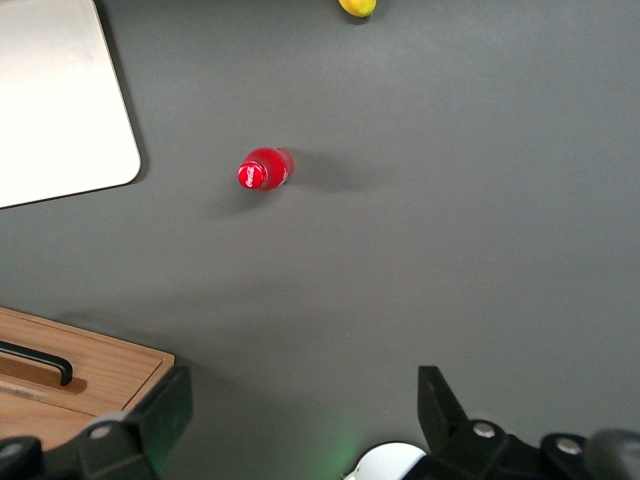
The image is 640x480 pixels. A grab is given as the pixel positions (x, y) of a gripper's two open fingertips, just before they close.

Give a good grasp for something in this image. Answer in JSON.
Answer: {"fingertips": [[256, 148], [271, 196]]}

